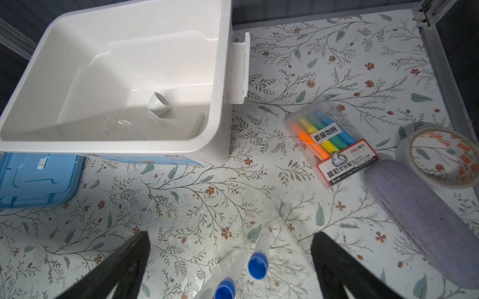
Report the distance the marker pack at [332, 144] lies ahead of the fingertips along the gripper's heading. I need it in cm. 19.6
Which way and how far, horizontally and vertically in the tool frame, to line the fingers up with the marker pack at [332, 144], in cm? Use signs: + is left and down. (-17.9, 4.2)
